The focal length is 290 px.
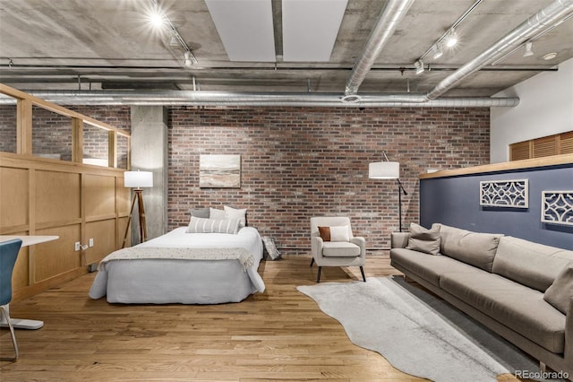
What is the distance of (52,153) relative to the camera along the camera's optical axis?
5.85 meters

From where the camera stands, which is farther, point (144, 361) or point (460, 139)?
point (460, 139)

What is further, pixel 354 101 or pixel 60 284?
pixel 354 101

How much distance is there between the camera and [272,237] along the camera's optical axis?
595cm

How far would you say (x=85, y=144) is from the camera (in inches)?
232

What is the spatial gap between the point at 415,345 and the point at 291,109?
4.65 m

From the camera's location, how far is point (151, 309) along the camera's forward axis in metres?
3.26

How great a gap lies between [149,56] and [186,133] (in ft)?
6.10

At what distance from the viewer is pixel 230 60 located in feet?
14.1

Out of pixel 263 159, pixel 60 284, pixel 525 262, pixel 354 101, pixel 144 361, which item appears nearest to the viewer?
pixel 144 361

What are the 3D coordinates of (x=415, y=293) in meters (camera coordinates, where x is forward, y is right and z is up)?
(3.77, 1.66, -1.31)

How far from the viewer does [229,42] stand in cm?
367

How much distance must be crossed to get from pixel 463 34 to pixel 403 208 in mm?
3331

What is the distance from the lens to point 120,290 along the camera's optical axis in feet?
11.0

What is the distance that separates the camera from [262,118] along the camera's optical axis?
594 cm

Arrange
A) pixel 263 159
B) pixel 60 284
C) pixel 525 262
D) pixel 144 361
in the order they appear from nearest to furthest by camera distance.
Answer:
1. pixel 144 361
2. pixel 525 262
3. pixel 60 284
4. pixel 263 159

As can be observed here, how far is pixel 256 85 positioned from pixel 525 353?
5.05 m

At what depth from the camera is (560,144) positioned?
174 inches

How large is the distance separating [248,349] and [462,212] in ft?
12.7

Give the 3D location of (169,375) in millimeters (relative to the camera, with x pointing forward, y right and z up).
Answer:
(2104, -834, -1313)

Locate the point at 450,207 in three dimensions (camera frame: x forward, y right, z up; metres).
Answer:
(4.89, 2.73, -0.28)

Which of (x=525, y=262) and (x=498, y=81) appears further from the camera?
(x=498, y=81)

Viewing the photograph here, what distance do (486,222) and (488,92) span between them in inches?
124
